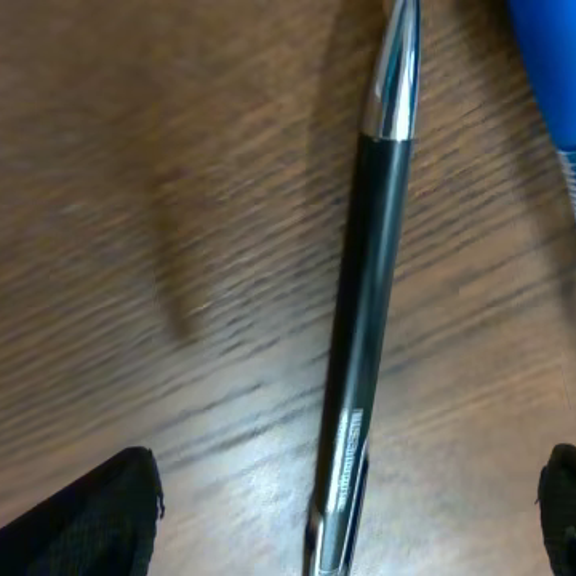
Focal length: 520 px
Input: A caption banner slides in from one edge of the photo. From which edge, bottom or top, must it come to cover the blue pen seen at (557, 24) before the black pen seen at (376, 199)?
a: bottom
b: top
Output: b: top
Input: If the black pen seen at (376, 199) were pushed to the left in the image, would it end up nearer the photo's centre?
a: yes
b: no
Output: a: yes
Input: After the wrist spins the camera 360 degrees about its viewing axis, where does the black pen seen at (376, 199) appear, left or right?
a: right
b: left
Output: a: right
